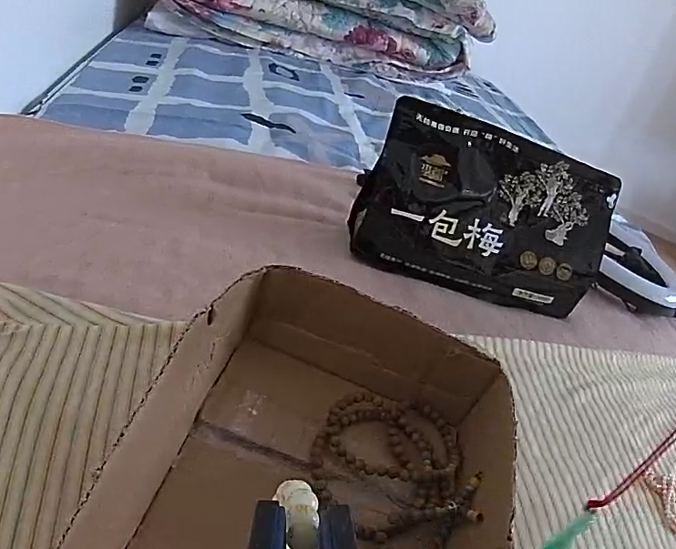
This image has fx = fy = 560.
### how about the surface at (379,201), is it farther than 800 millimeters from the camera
no

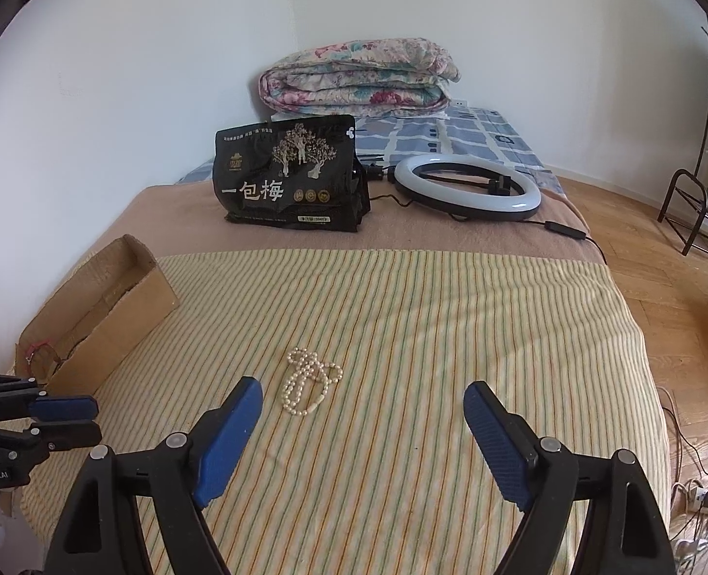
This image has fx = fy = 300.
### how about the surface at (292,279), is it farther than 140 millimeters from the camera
yes

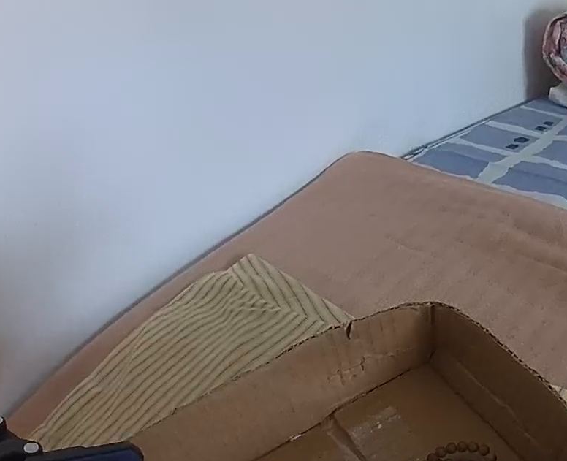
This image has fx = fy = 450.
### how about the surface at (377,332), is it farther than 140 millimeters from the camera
yes

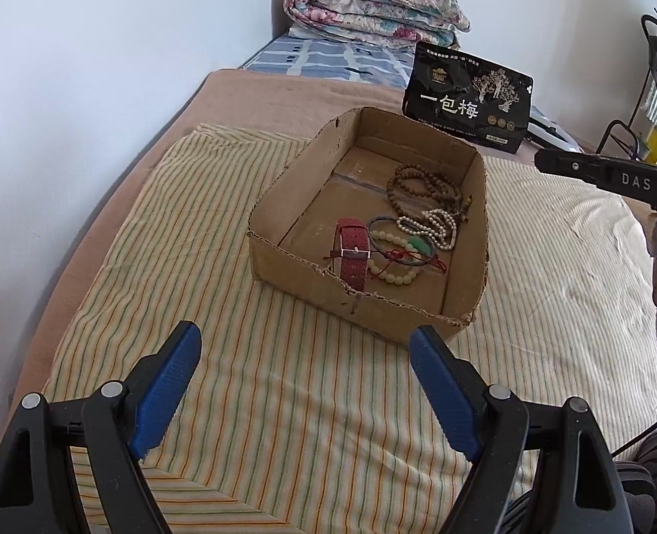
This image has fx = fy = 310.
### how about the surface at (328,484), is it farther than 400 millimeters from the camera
no

